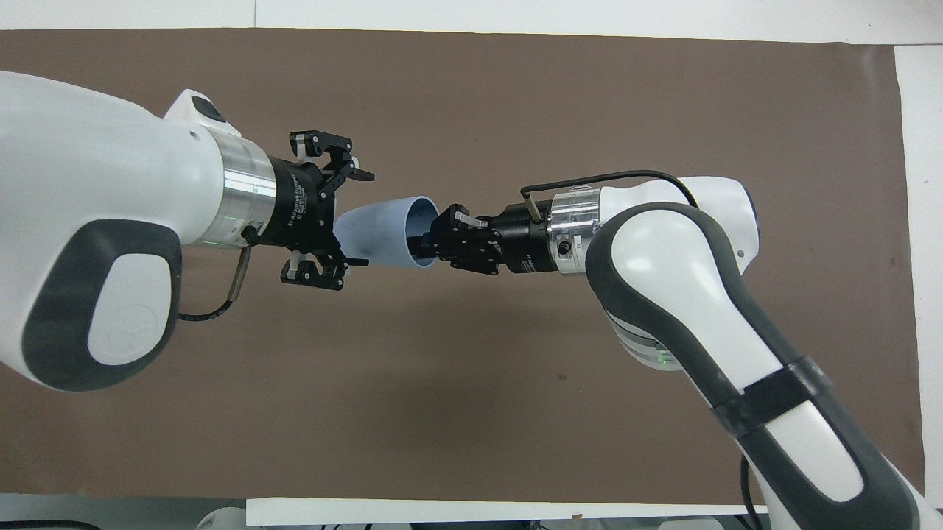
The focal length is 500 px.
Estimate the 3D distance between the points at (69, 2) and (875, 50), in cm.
143.3
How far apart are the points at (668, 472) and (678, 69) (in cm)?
68.8
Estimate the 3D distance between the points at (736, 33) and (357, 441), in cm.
96.0
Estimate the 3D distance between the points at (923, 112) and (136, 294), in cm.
118.3
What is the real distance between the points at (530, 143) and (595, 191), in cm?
41.2
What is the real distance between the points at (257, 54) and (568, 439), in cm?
85.0
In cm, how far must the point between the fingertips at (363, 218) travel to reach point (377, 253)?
4.1
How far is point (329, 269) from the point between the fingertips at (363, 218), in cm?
7.7
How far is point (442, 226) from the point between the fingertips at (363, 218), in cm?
8.9
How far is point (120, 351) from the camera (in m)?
0.296
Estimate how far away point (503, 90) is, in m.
0.881
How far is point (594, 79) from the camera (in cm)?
88.1
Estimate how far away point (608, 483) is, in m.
0.818
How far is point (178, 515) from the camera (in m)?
1.567
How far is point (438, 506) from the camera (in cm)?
81.6
